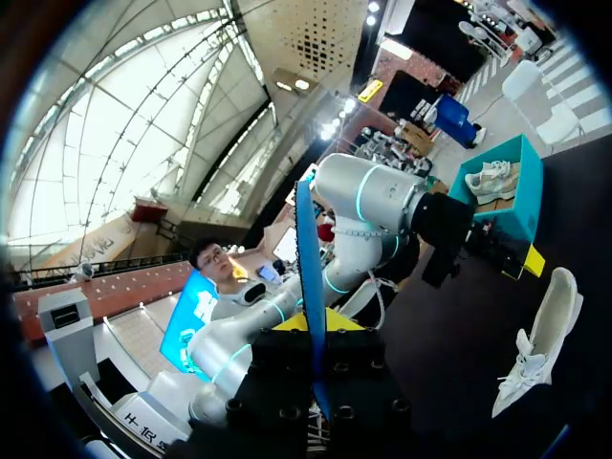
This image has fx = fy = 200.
Operator: Estimate the depth separation of the surface at 429,136 relative to the insole near 306,258. A rough figure will do.
Robot: 4.3 metres.
Operator: camera to the surface at 231,249 distance pls
A rough figure will do.
Robot: 6.9 metres.
Operator: Which would the camera see as farther away: the surface at 409,119 or the surface at 237,216?
Robot: The surface at 237,216.
Operator: How far away from the viewer does the surface at 181,121 sit? A rough figure will do.
Robot: 3.3 metres.
Operator: Please report the distance between the lens and the surface at 265,122. A rough figure will do.
Robot: 5.8 metres.
Operator: What's the distance from my viewpoint to the surface at 234,221? A rough figure will do.
Robot: 7.0 metres.
